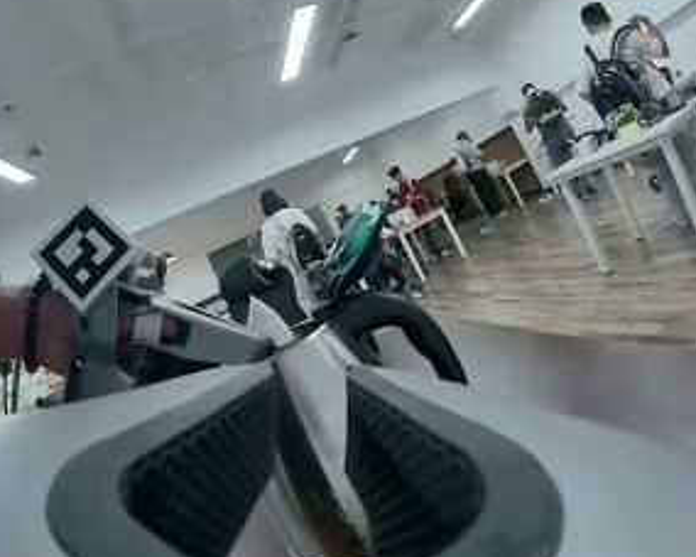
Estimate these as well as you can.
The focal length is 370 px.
Is the spot at [464, 126] or is the spot at [351, 42] the farther one from the camera?
The more distant is the spot at [464, 126].
Need the closer of the spot at [623, 136] and the spot at [28, 145] to the camera.
The spot at [623, 136], I think.
What distance is the spot at [251, 175] from the camera at? No need to be exact.
Somewhere near 4.7 metres.
Judging from the image, how far is the spot at [351, 42] from the spot at [623, 136]? No need to be exact.
~4.1 metres
Is the spot at [74, 84] in front of the spot at [211, 222], as seen from the camera? Write 1 for yes and 0 for no.
1
